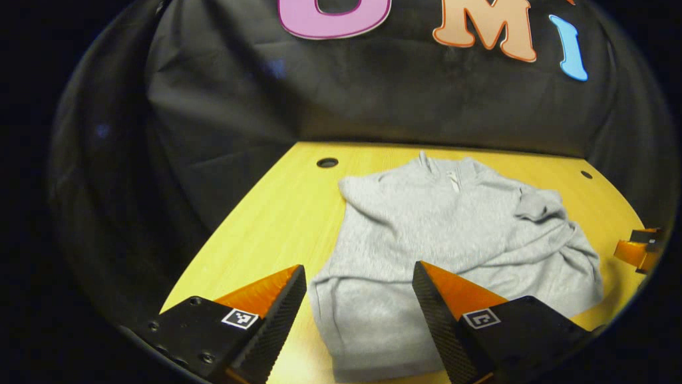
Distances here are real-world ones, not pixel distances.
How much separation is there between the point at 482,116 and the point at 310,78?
0.463 m

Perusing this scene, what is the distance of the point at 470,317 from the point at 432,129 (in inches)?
21.33

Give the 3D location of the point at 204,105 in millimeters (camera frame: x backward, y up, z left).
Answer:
(-484, 273, 409)

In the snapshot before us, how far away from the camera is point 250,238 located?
0.336 metres

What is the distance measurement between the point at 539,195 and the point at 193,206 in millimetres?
962

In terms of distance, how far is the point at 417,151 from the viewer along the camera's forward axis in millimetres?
536

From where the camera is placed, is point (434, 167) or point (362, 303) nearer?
point (362, 303)

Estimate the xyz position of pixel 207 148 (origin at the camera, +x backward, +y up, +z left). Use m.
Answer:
(-0.556, 0.143, 0.416)

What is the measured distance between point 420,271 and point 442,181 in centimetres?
31.5

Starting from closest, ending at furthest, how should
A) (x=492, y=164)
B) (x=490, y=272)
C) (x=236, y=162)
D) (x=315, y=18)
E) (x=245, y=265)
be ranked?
1. (x=490, y=272)
2. (x=245, y=265)
3. (x=315, y=18)
4. (x=492, y=164)
5. (x=236, y=162)

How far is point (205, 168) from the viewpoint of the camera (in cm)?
58.5

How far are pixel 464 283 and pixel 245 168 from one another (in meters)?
0.668

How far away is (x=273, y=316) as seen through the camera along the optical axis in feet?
0.269

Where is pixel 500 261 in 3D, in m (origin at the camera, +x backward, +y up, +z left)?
(-0.210, -0.110, -0.206)

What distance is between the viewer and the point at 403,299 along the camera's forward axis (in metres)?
0.214

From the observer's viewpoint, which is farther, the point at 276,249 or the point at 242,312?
the point at 276,249

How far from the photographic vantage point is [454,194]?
34.7 centimetres

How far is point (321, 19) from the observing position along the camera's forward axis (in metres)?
0.346

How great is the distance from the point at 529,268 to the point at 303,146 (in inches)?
25.01

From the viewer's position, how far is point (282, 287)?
0.112m

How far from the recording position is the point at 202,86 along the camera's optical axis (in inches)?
17.73

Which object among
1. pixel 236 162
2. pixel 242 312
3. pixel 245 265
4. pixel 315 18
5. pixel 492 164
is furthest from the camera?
pixel 236 162

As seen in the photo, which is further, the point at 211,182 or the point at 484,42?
the point at 211,182
